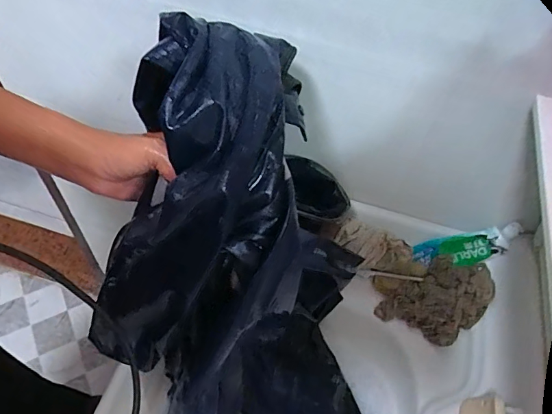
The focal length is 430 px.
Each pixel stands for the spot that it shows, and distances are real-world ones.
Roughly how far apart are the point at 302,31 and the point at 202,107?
18.3 centimetres

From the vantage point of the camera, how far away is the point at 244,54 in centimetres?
33.9

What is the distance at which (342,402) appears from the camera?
554 millimetres

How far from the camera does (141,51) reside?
0.517 meters

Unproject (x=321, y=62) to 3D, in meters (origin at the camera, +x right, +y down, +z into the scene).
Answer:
(0.050, -0.159, 0.472)

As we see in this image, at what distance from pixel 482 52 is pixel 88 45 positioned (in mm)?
447

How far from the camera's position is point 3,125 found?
0.350 m

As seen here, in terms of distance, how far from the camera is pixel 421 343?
570 mm

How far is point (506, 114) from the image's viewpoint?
0.481m

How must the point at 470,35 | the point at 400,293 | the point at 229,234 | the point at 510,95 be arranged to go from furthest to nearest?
the point at 400,293 > the point at 510,95 > the point at 470,35 > the point at 229,234

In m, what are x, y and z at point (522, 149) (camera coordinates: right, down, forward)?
(0.292, -0.069, 0.506)

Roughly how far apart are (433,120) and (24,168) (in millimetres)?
1518

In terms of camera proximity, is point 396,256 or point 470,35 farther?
point 396,256

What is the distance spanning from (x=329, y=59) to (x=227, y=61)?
17.4 centimetres

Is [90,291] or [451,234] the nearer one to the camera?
[451,234]

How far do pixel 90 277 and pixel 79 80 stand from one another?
1.020m

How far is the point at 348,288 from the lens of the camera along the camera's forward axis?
601mm

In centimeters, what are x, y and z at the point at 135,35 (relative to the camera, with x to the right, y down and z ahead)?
(-16.3, -19.9, 49.6)

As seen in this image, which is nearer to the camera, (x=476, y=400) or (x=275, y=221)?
(x=275, y=221)

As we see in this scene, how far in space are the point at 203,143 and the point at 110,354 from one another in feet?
0.915

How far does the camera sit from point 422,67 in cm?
45.3

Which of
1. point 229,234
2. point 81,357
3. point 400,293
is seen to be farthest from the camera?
point 81,357

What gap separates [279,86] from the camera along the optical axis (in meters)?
0.345
